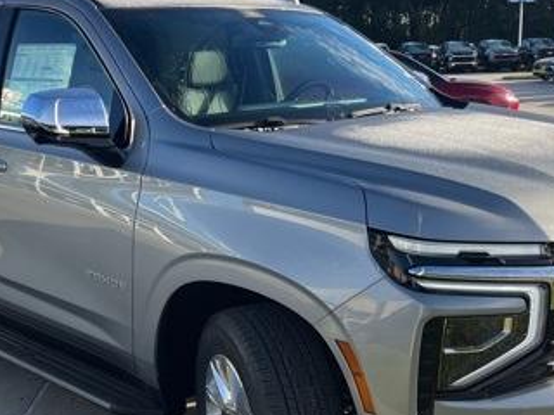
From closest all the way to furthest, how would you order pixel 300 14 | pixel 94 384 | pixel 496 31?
1. pixel 94 384
2. pixel 300 14
3. pixel 496 31

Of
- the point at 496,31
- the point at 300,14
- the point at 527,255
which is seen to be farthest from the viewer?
the point at 496,31

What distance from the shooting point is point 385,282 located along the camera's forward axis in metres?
2.44

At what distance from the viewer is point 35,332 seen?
4027 millimetres

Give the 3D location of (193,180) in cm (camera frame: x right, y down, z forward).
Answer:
(-28, -9, 302)

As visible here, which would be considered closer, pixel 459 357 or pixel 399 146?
pixel 459 357

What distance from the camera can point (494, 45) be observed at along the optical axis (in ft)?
170

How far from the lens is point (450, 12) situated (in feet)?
243

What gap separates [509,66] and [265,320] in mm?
50264

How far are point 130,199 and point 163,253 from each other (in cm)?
27

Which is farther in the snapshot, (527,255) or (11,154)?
(11,154)

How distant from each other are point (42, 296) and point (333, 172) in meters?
1.73

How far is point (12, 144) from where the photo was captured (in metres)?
3.86

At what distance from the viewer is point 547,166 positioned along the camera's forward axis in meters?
2.81

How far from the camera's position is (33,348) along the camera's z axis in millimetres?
3962

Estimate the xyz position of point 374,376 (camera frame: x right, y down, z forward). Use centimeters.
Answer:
(27, 47, 247)

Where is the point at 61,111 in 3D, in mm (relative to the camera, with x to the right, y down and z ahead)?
(-748, -331, 3126)

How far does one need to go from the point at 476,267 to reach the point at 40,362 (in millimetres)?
2181

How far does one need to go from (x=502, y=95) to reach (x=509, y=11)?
65.8 m

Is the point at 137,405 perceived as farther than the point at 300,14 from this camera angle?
No

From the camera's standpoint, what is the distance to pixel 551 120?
12.8ft

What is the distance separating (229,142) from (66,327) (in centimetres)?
127

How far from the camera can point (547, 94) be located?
1238 inches
